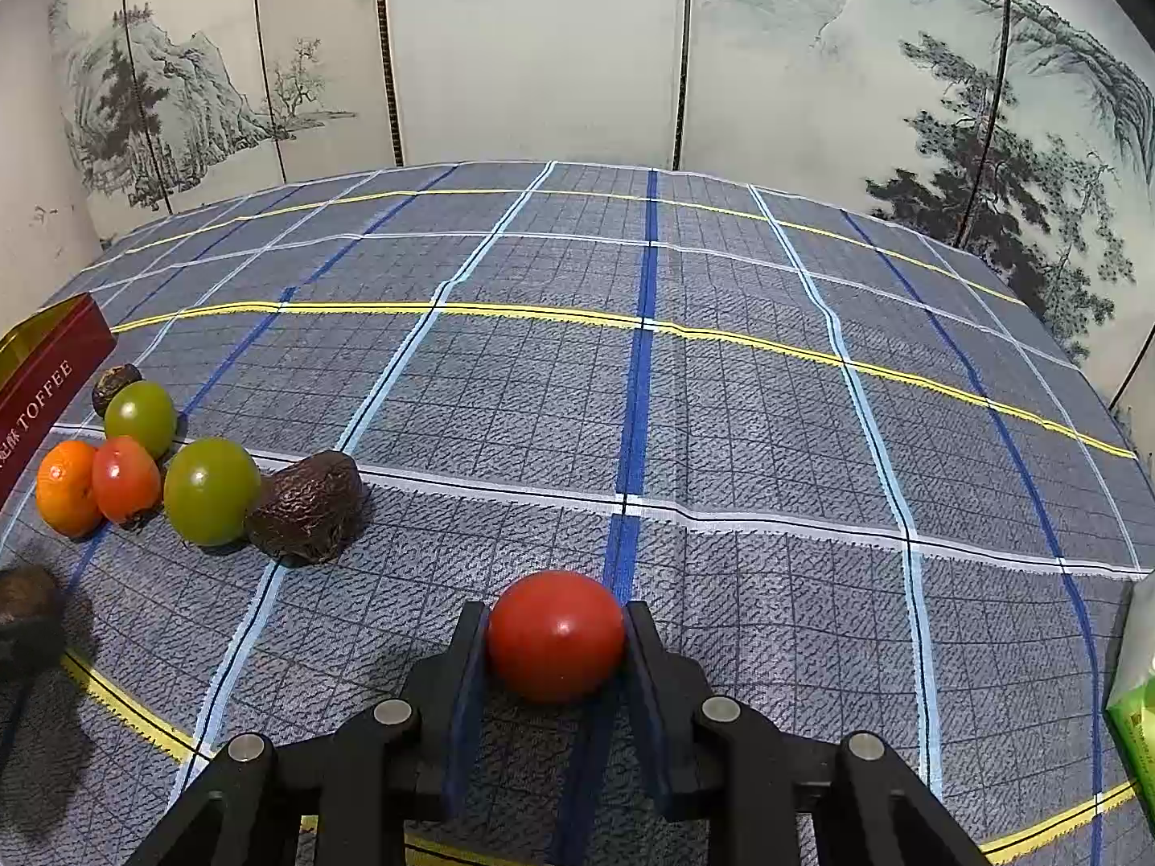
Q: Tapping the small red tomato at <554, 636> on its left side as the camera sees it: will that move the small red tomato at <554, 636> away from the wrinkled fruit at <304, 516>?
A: yes
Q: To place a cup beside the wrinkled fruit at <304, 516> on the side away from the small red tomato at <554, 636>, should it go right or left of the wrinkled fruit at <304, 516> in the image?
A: left
